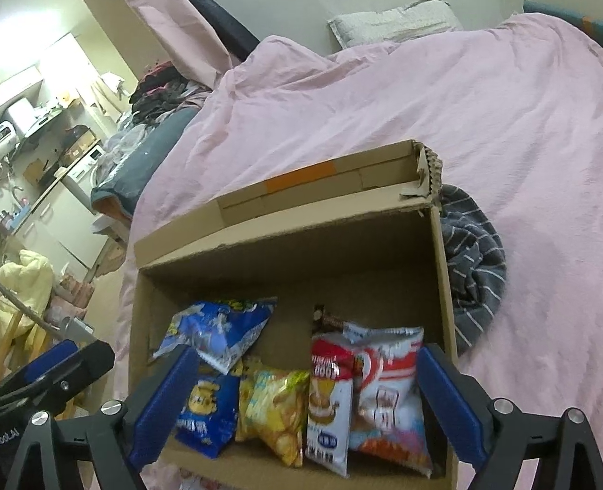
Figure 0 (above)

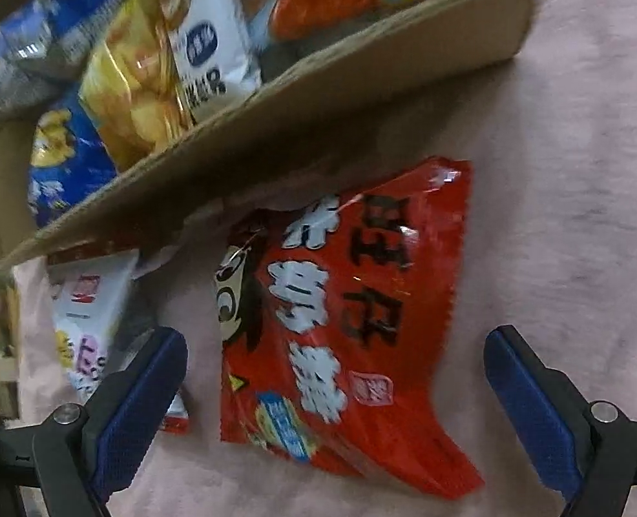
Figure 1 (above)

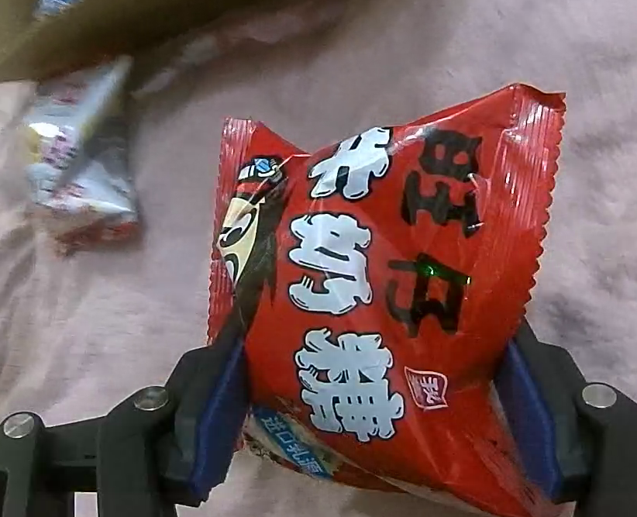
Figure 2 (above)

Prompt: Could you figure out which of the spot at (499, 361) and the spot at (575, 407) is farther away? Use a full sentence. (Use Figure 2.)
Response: Between the spot at (499, 361) and the spot at (575, 407), the one lying at greater depth is the spot at (499, 361).

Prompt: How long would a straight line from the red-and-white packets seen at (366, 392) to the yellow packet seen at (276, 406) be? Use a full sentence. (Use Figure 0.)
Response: The actual distance between the red-and-white packets seen at (366, 392) and the yellow packet seen at (276, 406) is close to 2.9 inches.

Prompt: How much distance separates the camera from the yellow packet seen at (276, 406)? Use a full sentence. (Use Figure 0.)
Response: The distance from the camera to the yellow packet seen at (276, 406) comes out to 7.7 inches.

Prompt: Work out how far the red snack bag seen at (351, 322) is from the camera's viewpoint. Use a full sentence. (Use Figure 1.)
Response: The image puts the red snack bag seen at (351, 322) at a depth of 4.0 inches.

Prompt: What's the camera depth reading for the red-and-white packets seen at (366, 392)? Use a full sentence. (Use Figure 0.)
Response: The distance from the camera to the red-and-white packets seen at (366, 392) comes out to 6.5 inches.

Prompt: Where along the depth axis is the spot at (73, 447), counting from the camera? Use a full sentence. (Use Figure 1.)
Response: The estimated depth of the spot at (73, 447) from the camera is 2.5 inches.

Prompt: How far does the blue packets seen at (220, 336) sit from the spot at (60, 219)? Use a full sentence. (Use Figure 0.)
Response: In the real scene, the spot at (60, 219) and the blue packets seen at (220, 336) are separated by 102.7 inches, point to point.

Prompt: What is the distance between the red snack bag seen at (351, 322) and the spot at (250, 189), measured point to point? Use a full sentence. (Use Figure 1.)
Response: The distance separating the red snack bag seen at (351, 322) and the spot at (250, 189) is roughly 2.9 inches.

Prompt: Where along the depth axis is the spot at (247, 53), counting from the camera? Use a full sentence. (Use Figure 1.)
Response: Measured from the camera, the spot at (247, 53) is 4.0 inches away.

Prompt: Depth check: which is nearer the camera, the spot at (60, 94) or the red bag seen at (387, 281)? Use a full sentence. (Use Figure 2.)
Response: Of the spot at (60, 94) and the red bag seen at (387, 281), the lower depth value goes to the red bag seen at (387, 281).

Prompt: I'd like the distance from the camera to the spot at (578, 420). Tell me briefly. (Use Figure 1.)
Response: The spot at (578, 420) sits 2.6 inches from the camera.

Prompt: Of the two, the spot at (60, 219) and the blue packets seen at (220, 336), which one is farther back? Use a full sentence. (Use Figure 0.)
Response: Of the spot at (60, 219) and the blue packets seen at (220, 336), the one with the larger depth is the spot at (60, 219).

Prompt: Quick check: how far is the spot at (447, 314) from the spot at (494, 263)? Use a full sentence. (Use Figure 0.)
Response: The spot at (447, 314) and the spot at (494, 263) sit about 5.3 inches from each other.

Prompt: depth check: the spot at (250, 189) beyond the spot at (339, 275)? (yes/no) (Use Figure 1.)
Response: yes

